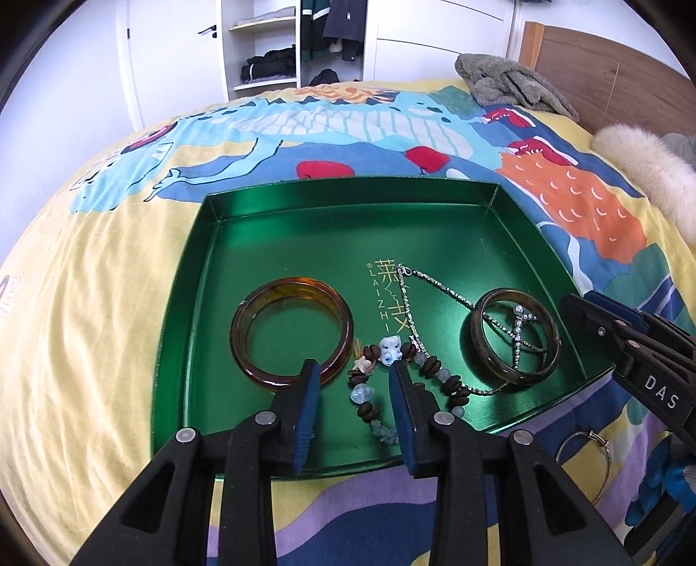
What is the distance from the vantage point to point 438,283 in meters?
0.195

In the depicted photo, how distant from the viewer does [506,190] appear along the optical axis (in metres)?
0.237

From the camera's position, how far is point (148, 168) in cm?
32.7

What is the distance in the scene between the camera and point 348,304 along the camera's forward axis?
0.599 ft

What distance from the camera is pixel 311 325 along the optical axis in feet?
0.559

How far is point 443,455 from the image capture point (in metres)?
0.064

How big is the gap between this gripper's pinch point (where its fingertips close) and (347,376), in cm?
2.6

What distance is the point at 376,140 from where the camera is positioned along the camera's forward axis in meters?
0.335

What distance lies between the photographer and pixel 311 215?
0.774ft

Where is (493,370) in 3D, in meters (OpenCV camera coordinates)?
(0.089, 0.047, 0.149)

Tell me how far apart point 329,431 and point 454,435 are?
0.085 meters

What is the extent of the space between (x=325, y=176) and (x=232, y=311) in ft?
0.597

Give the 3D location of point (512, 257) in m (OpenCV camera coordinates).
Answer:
(0.151, -0.037, 0.222)

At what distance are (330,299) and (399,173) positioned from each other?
7.62 inches

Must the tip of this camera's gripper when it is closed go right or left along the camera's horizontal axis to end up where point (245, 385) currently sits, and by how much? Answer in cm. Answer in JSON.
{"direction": "left", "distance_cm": 6.5}

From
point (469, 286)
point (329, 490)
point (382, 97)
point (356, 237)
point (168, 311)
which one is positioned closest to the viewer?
point (329, 490)

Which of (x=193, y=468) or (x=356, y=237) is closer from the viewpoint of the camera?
(x=193, y=468)

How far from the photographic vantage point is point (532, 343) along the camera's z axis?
0.168 metres

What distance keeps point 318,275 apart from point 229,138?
36.9 centimetres

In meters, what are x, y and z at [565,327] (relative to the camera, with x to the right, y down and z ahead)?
(0.181, 0.026, 0.176)

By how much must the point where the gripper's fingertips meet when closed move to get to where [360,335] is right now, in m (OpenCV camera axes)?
(0.004, -0.010, 0.039)

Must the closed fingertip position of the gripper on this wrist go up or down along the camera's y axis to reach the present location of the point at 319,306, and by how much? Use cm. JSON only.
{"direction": "up", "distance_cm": 2.8}

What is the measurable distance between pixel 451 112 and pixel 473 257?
538mm

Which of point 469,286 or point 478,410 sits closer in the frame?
point 478,410

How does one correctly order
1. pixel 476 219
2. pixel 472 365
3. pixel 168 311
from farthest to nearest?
pixel 476 219, pixel 472 365, pixel 168 311

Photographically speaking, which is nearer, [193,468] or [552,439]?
[193,468]

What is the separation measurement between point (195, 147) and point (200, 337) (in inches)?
15.74
